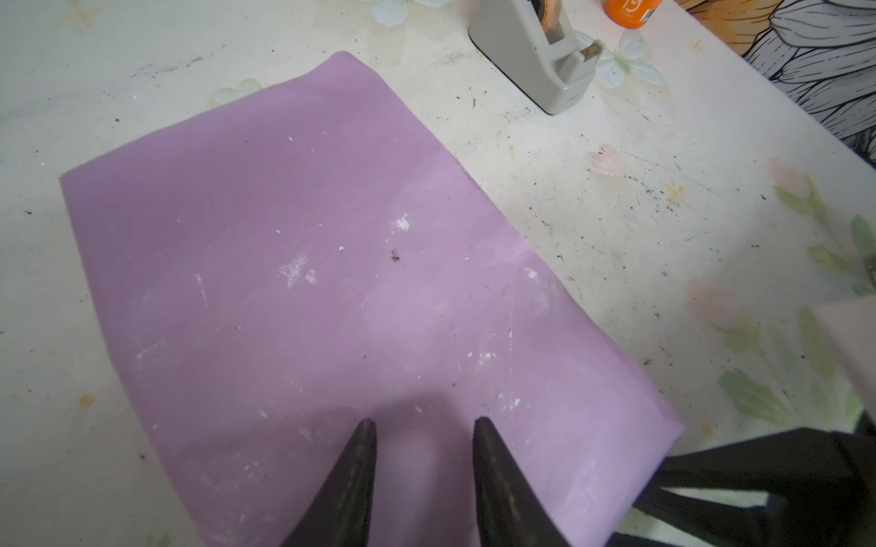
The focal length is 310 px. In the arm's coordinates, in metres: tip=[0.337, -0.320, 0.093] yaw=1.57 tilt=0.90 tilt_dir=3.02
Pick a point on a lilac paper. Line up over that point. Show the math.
Lilac paper: pixel (317, 283)
Going straight down, the gripper lands at: (423, 440)
Gap right in the image: about -0.038 m
Gap up in the image: about 0.046 m
Image right, in the arm's axes = (cos(yaw), sin(yaw)) = (cos(1.57), sin(1.57)) = (0.001, 1.000)
Image up, in the arm's axes = (-sin(yaw), cos(yaw)) = (-1.000, 0.001)
Move = gap right * image right + gap up * image up = -0.038 * (0.001, 1.000) + 0.046 * (-1.000, 0.001) = (-0.046, -0.038) m
Target = tip + move = (0.337, -0.320) + (-0.046, -0.038) = (0.291, -0.358) m
Distance to move = sqrt((-0.046)^2 + (-0.038)^2) = 0.060 m
Lined up already (within 0.02 m)? 0.060 >= 0.02, so no
